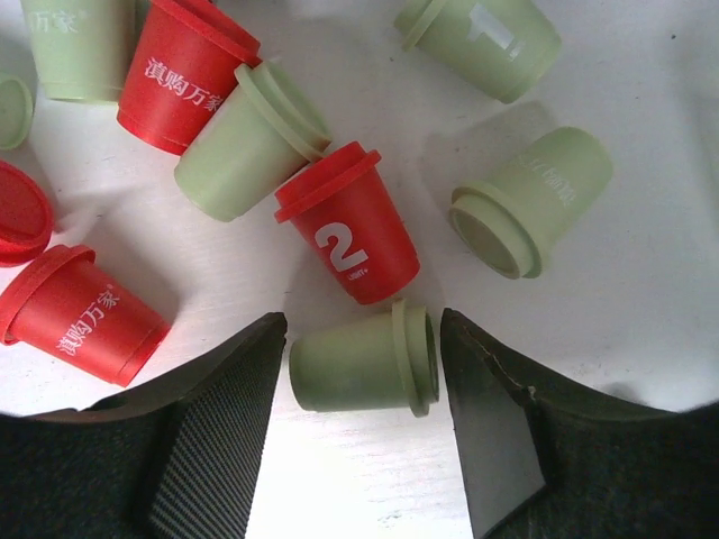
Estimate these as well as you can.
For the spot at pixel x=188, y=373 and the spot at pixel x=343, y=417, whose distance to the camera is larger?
the spot at pixel x=343, y=417

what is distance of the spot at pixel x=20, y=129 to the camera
146 millimeters

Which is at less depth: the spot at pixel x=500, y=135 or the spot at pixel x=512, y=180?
the spot at pixel x=512, y=180

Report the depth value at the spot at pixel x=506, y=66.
127 millimeters

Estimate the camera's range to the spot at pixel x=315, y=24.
147 millimeters

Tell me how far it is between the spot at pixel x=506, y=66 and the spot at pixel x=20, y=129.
158 millimeters

